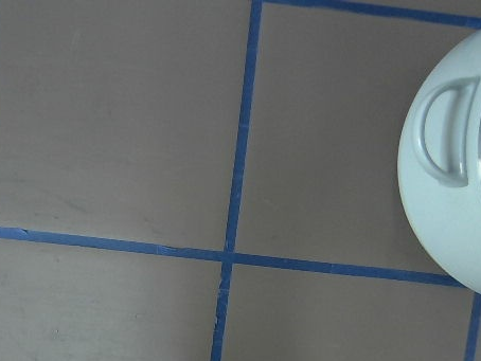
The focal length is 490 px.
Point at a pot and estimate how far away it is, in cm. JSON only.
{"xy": [453, 182], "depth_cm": 33.3}
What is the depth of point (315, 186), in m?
0.451
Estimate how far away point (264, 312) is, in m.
0.459
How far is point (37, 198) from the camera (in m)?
0.450
